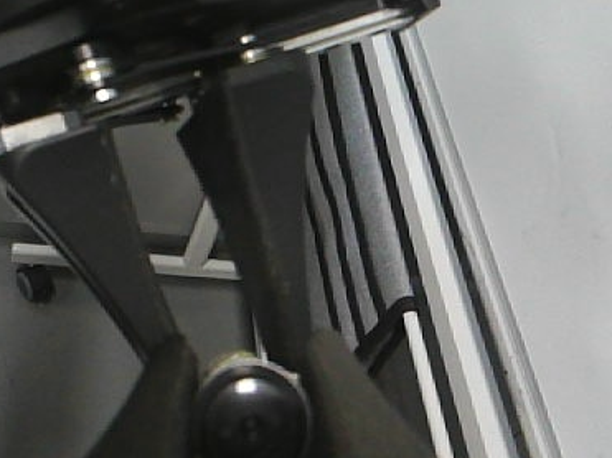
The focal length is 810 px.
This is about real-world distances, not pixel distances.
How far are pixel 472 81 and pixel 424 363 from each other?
18.3cm

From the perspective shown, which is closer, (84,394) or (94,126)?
(94,126)

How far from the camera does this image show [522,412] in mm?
423

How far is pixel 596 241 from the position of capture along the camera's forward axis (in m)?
0.392

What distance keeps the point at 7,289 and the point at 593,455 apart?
1030 millimetres

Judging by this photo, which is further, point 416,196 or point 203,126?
point 416,196

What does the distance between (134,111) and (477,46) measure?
0.386 meters

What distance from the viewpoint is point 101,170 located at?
6.04 inches

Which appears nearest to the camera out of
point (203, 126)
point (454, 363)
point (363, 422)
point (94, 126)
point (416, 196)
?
point (363, 422)

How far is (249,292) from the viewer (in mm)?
177

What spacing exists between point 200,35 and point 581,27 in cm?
30.6

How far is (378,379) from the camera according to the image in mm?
627

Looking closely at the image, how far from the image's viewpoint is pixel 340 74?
0.717 metres

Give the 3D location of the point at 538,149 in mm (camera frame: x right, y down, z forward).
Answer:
(123, -43, 439)

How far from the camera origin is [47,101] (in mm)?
148

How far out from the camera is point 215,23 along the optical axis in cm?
15.7

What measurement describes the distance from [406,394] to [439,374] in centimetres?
5.7

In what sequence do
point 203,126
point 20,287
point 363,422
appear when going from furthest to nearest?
point 20,287 → point 203,126 → point 363,422

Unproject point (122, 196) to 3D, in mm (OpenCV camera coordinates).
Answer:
(-37, -6, 159)

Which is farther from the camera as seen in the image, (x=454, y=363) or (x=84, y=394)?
(x=84, y=394)

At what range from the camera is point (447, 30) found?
542 mm

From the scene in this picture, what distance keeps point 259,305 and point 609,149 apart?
0.267m

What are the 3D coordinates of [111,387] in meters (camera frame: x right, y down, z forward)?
(-0.287, 0.234, 1.194)
